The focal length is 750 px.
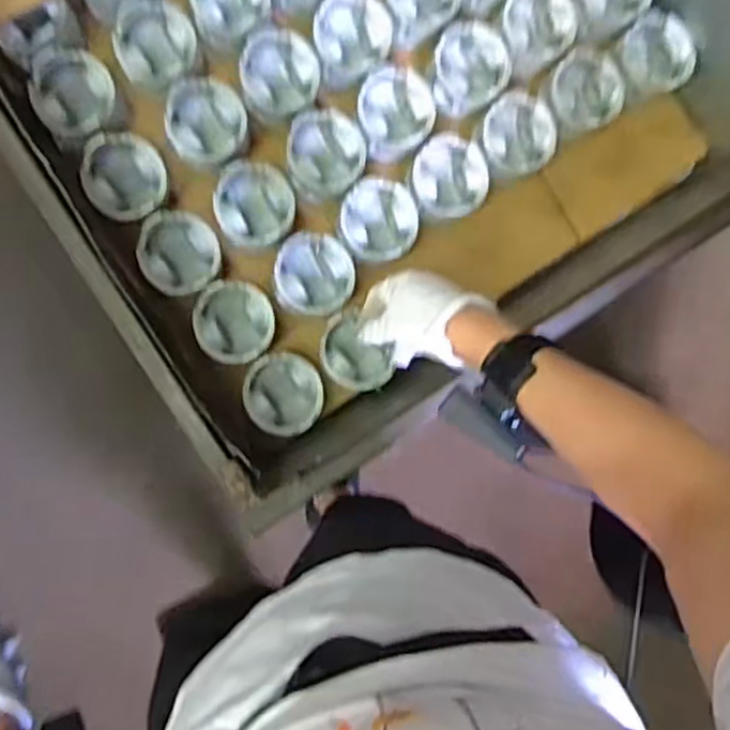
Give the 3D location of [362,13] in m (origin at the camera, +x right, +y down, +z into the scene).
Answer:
(-0.003, -0.421, 0.896)

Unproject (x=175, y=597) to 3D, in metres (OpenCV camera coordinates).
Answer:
(-0.336, 0.412, 1.325)

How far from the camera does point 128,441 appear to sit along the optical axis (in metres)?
1.39

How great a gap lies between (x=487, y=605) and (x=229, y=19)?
700 millimetres

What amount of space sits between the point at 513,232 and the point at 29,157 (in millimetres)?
574

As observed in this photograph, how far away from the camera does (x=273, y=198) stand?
2.764ft

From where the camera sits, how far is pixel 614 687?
0.43 meters

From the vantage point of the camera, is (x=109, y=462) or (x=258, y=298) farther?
(x=109, y=462)

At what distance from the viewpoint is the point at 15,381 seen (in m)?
1.33

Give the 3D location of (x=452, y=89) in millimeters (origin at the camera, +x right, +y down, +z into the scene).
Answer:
(103, -325, 882)

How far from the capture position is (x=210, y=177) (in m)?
0.87

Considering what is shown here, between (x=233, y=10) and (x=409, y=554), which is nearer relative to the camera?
(x=409, y=554)

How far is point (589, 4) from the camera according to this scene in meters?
0.91

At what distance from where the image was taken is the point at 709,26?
2.890 ft

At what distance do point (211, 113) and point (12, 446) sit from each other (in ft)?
2.54

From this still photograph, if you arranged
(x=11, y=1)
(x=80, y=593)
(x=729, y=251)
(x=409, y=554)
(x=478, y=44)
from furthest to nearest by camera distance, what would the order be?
(x=729, y=251) → (x=80, y=593) → (x=478, y=44) → (x=11, y=1) → (x=409, y=554)

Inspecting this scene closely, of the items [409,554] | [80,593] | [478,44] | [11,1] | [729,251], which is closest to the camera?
[409,554]

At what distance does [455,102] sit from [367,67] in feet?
0.39

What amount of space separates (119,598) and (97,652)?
0.300 ft

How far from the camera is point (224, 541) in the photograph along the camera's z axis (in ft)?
4.46

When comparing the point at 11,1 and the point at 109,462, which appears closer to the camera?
the point at 11,1

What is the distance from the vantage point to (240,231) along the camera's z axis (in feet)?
2.79

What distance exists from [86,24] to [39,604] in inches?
36.67
